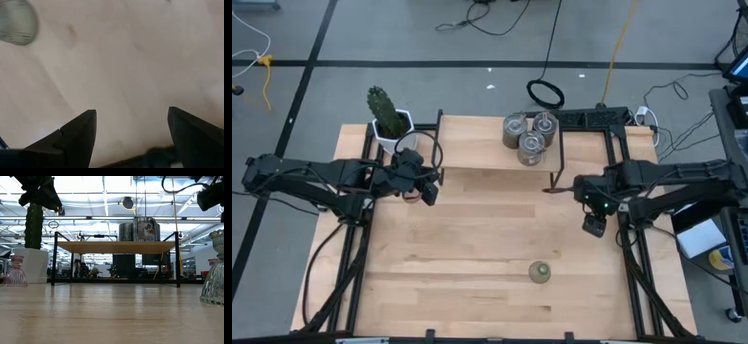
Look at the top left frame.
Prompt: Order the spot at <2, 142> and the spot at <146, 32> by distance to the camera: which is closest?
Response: the spot at <146, 32>

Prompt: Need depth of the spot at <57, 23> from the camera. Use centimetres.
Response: 23.7 cm

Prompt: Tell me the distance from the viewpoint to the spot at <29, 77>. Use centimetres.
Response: 28.1 cm

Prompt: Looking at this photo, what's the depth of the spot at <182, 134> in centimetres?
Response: 8.4 cm

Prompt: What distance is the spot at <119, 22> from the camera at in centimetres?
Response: 21.6 cm

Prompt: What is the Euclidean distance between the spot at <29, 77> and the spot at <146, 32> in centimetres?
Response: 19.9 cm

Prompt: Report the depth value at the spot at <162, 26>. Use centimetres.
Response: 20.5 cm

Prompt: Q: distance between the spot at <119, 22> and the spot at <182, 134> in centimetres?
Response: 17.0 cm

